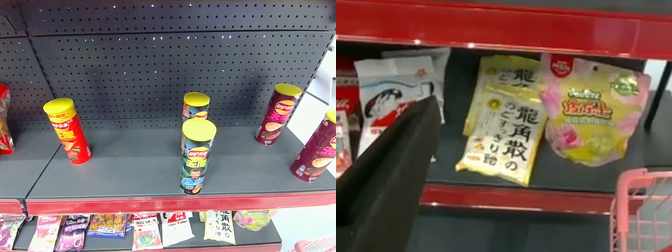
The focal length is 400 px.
### Estimate the camera's range to pixel [424, 86]. In centimeters, please. Digits only.
77.9

### Pixel [353, 110] or pixel [661, 112], farther from camera?
pixel [661, 112]

### Give the depth of pixel [558, 90] relative to the camera. In centimeters, please. Digits only.
62.2

